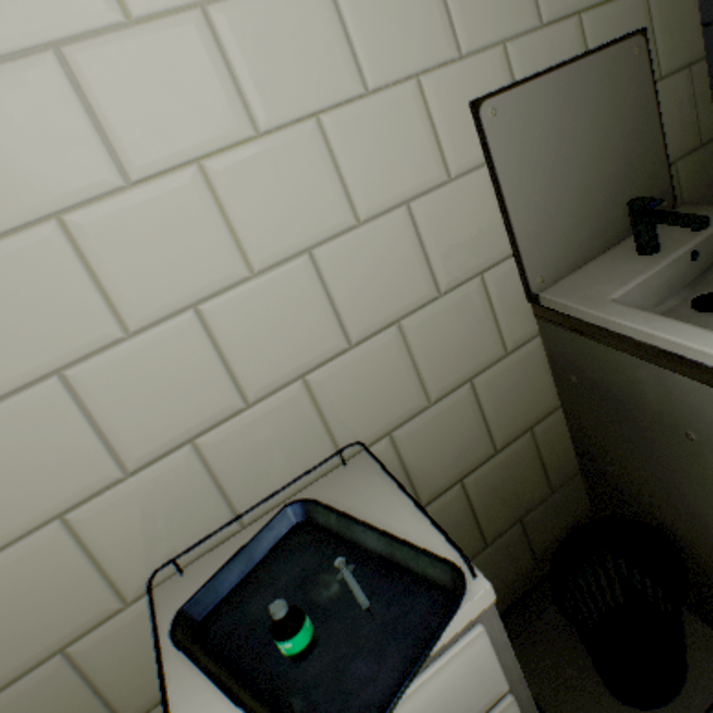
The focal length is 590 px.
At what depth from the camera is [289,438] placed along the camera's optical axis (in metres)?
1.37

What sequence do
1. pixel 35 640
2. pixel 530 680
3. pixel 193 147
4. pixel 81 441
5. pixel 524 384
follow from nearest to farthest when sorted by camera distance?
pixel 193 147 < pixel 81 441 < pixel 35 640 < pixel 524 384 < pixel 530 680

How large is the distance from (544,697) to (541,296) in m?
1.08

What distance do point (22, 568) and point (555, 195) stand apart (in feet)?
4.53

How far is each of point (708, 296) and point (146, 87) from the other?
52.7 inches

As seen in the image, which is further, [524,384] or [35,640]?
[524,384]

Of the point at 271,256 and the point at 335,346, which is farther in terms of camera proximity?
the point at 335,346

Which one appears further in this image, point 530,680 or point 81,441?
point 530,680

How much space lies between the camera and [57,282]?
3.61 ft

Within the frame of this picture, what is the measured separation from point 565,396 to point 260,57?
116cm

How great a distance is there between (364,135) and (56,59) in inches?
21.9

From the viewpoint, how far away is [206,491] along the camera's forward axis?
1.34 metres

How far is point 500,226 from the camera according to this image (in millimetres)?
1414

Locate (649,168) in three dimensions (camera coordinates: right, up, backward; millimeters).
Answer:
(846, 541, -1534)

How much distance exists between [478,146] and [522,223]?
0.77 feet

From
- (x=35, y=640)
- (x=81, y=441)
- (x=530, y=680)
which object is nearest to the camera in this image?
(x=81, y=441)

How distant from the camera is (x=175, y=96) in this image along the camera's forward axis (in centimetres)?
106

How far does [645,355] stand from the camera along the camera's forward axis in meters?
1.20

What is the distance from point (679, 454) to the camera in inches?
50.9

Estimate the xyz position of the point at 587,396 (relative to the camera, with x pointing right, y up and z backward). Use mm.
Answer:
(613, -100, -1517)

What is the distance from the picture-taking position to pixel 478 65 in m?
1.25

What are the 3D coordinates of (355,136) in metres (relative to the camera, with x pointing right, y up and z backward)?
(0.00, 0.47, -1.20)

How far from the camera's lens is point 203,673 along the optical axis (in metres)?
1.11
